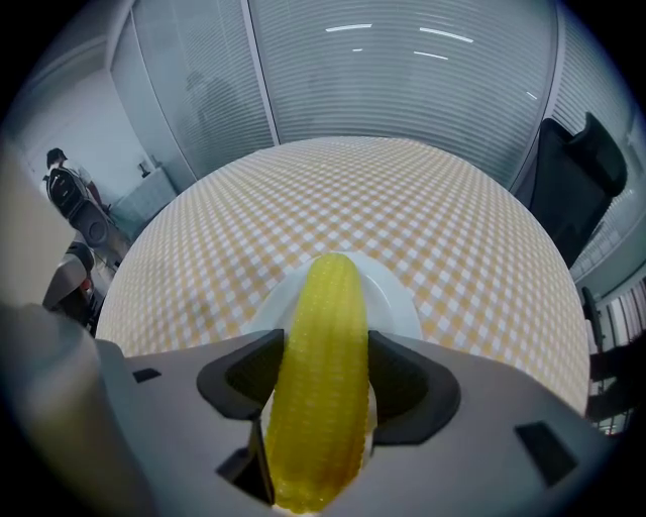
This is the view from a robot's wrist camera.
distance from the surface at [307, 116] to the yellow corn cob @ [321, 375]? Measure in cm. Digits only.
79.1
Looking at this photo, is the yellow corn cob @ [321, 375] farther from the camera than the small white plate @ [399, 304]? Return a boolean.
false
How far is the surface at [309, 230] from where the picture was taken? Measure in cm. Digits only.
18.3
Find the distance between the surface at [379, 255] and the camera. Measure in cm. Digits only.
14.9
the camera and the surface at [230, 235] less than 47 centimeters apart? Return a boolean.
true
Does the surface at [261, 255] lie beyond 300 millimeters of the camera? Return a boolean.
false
